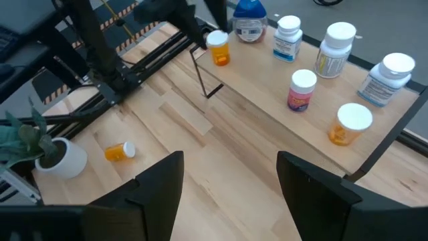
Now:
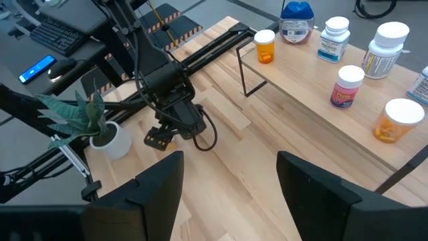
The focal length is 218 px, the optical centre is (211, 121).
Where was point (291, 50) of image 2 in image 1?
[247, 49]
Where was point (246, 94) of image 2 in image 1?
[207, 95]
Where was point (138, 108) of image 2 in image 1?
[92, 119]
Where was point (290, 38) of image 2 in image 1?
[245, 37]
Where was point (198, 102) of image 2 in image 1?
[157, 107]
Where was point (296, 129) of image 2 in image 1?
[259, 130]
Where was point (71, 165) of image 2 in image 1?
[16, 191]
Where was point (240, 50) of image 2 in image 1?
[194, 52]
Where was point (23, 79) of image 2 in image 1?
out of view
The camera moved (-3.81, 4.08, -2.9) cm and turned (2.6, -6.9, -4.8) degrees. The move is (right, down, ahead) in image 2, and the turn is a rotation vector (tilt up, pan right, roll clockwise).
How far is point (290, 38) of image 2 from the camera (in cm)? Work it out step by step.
Same point in image 1: (245, 37)
Lens distortion: small
With the camera's turn undone = (245, 37) rotated by (-2.6, 6.9, 4.8) degrees = (278, 50)
Shift in x = 278 - 290 = -12 px
Pixels from centre = 278 - 211 = 67 px
Depth = (focal length * move right - pixels from centre * move ahead) / shift = (218 * (-3.81) - 67 * (-2.9)) / (-12) = (-830.58 - (-194.3)) / (-12) = -636.28 / (-12) = 53.0 cm
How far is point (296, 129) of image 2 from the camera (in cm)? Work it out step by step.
Same point in image 1: (259, 130)
Lens distortion: small
With the camera's turn undone = (259, 130) rotated by (-2.6, 6.9, 4.8) degrees = (286, 146)
Shift in y = 146 - 129 = 17 px
Pixels from centre = 146 - 121 = 25 px
Depth = (focal length * move down - pixels from centre * move ahead) / shift = (218 * 4.08 - 25 * (-2.9)) / 17 = (889.44 - (-72.5)) / 17 = 961.94 / 17 = 56.6 cm
